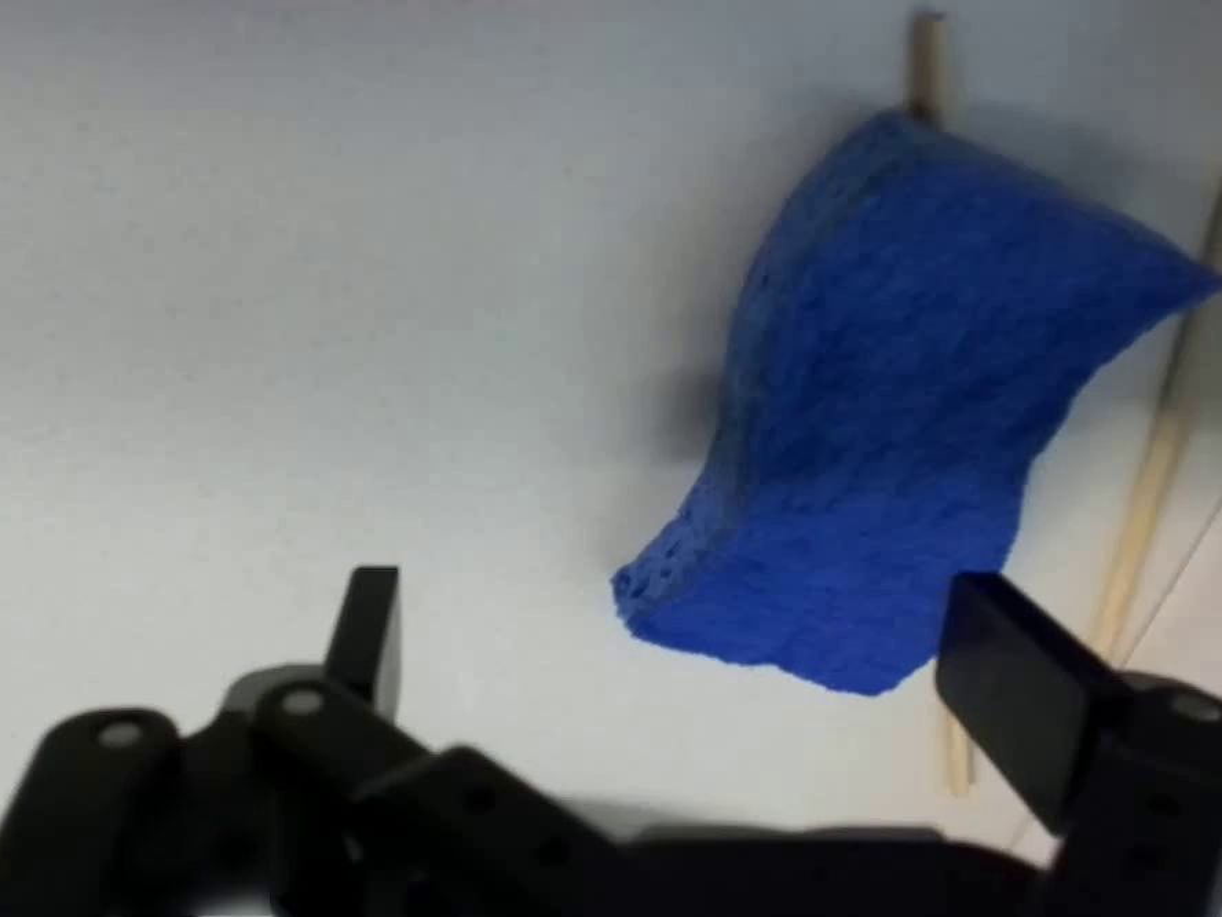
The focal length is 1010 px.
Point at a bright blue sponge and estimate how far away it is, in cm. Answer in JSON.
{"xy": [952, 287], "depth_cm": 17.0}
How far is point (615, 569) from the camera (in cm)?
23.0
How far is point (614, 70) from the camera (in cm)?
16.6
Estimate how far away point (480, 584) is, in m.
0.23
